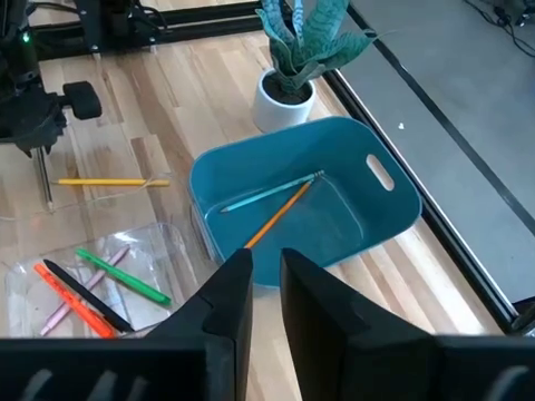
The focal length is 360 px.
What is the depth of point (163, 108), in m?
0.637
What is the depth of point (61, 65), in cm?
65.8
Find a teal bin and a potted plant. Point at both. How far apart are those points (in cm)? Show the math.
Teal bin: pixel (354, 211), depth ≈ 57.3 cm
Potted plant: pixel (308, 51), depth ≈ 55.5 cm
Difference in the image plane ≈ 25.8 cm
Depth difference = 57.3 - 55.5 = 1.8 cm
Total distance = sqrt(difference in the image plane^2 + depth difference^2) = sqrt(25.8^2 + 1.8^2) = 25.9 cm
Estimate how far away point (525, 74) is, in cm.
240.4
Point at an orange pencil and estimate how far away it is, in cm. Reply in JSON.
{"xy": [91, 318], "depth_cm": 44.4}
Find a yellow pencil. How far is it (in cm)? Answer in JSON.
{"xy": [67, 182], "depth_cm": 53.2}
